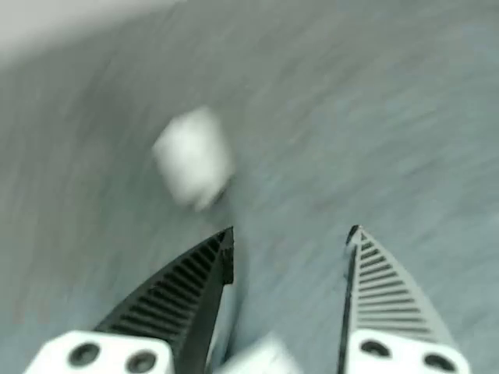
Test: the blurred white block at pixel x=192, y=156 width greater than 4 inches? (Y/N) N
